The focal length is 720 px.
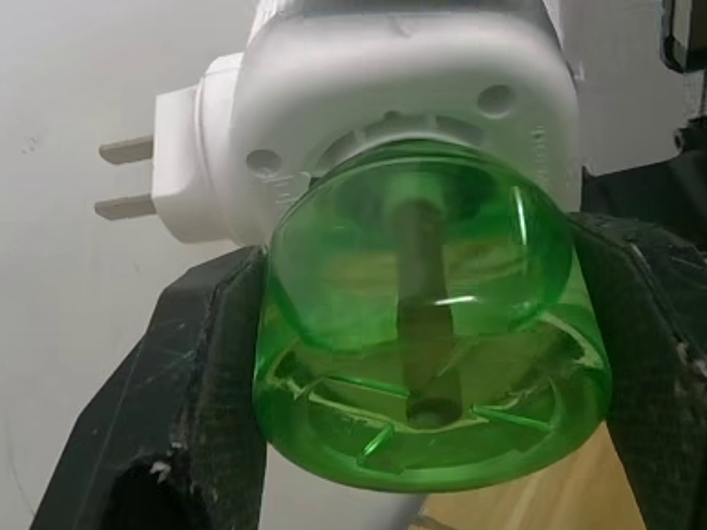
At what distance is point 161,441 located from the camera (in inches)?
2.50

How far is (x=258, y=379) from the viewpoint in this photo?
87 millimetres

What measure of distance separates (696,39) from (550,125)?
46 millimetres

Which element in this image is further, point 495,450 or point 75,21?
point 75,21

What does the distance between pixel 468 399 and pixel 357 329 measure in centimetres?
1.7

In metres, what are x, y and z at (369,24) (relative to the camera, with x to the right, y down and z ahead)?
(0.002, -0.031, 0.092)

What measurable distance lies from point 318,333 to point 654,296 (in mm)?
37

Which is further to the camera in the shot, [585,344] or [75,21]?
[75,21]

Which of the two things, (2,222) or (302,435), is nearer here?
(302,435)

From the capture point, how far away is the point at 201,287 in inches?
3.38

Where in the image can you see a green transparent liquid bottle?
[419,328]

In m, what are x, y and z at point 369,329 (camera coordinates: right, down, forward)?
(0.002, 0.007, 0.085)

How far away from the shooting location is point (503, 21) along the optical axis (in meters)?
0.091

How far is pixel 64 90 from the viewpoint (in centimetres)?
30.4

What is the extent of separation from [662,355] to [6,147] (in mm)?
280

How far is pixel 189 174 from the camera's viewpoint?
117mm

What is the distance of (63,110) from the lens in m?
0.304

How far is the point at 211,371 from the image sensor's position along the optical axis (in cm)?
7.2
